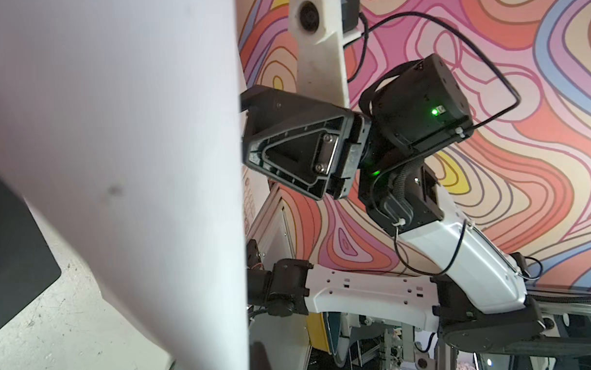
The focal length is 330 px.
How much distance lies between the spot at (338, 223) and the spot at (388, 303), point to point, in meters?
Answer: ~0.370 meters
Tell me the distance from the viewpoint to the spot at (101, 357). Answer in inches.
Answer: ~13.0 inches
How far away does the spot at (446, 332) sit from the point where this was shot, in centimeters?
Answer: ~49.6 centimeters
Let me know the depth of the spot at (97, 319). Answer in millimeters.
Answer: ~327 millimeters
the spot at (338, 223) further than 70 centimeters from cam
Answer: yes
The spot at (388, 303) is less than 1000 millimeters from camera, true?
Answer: yes
